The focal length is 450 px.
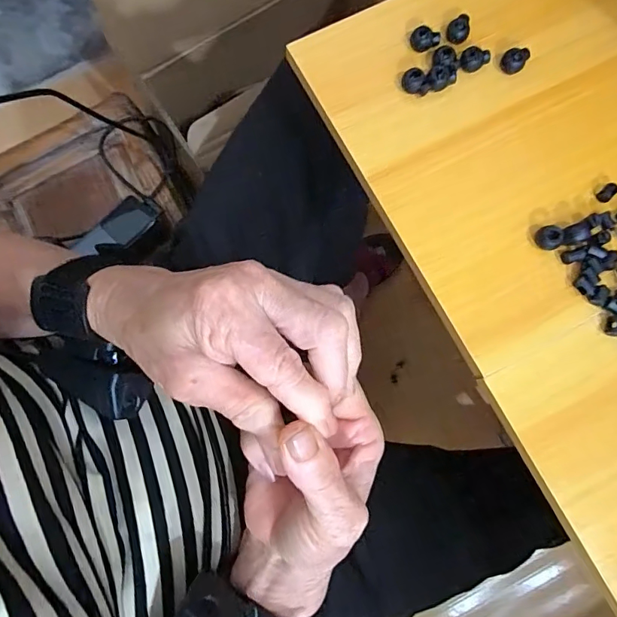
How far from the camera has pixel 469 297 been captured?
314mm

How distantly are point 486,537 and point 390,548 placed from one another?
9.7 centimetres

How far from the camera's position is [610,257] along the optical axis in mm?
315

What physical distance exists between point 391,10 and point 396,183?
0.152 m

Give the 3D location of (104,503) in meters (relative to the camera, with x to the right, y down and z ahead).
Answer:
(-0.117, 0.112, 0.254)

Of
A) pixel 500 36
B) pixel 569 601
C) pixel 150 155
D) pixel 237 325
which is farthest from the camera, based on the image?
pixel 569 601

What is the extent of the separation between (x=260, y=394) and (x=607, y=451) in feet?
0.795

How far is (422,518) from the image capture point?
1.519 ft

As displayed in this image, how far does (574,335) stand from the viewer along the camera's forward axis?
0.311 metres

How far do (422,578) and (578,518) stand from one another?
0.196m

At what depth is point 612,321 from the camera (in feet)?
1.010

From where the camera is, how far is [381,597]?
41.1 centimetres

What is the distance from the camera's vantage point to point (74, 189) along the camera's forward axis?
24.72 inches

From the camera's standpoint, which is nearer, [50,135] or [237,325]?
[237,325]

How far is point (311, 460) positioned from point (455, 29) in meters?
0.344

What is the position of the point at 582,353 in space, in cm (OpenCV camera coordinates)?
(19.0, 3.1, 30.9)

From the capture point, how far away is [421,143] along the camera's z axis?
13.26 inches

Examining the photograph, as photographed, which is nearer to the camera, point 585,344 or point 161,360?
point 161,360

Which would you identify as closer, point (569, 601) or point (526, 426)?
point (526, 426)

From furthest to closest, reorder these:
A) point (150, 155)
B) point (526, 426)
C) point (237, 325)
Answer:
point (150, 155), point (526, 426), point (237, 325)

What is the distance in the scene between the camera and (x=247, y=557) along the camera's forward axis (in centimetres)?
25.8

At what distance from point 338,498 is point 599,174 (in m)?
0.307

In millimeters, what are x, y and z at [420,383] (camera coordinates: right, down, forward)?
(200, 133, 792)
